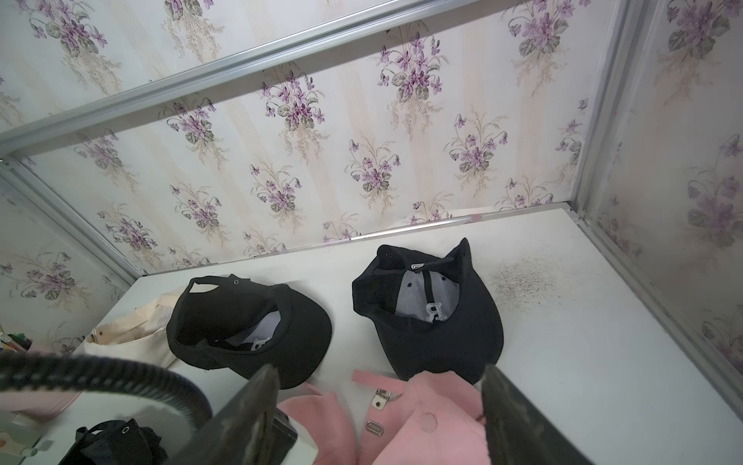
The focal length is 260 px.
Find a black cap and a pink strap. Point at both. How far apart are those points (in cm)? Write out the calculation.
Black cap: at (455, 340), depth ≈ 36.8 cm
Pink strap: at (372, 380), depth ≈ 38.1 cm
Gap in the image plane ≈ 13.1 cm
Depth gap = 38.1 - 36.8 = 1.3 cm
Total distance = sqrt(gap in the image plane^2 + depth gap^2) = sqrt(13.1^2 + 1.3^2) = 13.2 cm
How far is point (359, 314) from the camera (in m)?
0.48
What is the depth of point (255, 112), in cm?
51.8
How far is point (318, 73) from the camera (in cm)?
47.4
